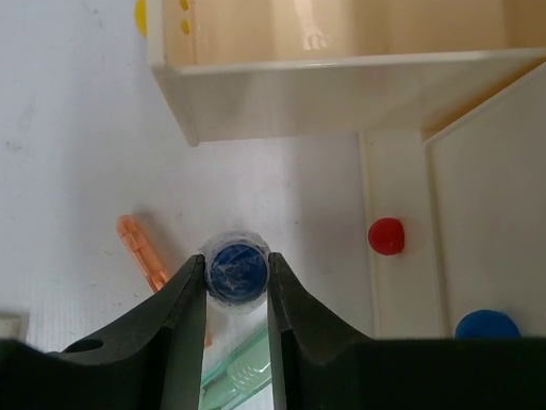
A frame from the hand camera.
Taking pixel 381,234 as the reference, pixel 359,242 is farther away by 4.3 cm.
Seen from the camera, pixel 204,390 lies at a depth of 22.4 cm.
The Euclidean distance from pixel 381,234 to pixel 28,61 measures 22.9 cm.
Seen from the camera, pixel 133,227 lies at a depth of 22.9 cm.
In the depth comparison of pixel 35,145 and pixel 456,71, the closer one is pixel 456,71.
The distance separating pixel 35,145 and pixel 359,242 is roughly 19.9 cm.
Pixel 28,61 sits 24.7 cm from the camera.
